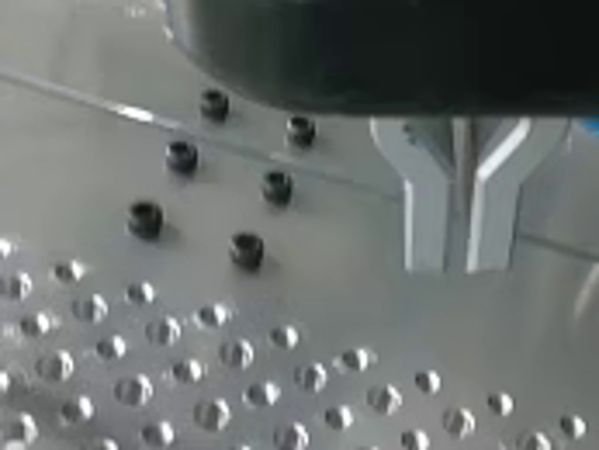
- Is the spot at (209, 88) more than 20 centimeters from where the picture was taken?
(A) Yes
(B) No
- A
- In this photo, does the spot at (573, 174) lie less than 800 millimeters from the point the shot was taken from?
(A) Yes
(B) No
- A
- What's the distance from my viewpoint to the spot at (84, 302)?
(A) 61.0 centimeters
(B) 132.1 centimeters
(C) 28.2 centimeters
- C
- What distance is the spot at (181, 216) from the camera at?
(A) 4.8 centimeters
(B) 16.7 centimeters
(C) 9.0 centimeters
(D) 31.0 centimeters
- D
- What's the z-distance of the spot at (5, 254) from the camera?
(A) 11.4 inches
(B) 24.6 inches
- A
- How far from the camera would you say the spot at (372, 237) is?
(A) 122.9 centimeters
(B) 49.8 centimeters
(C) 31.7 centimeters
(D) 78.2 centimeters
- C
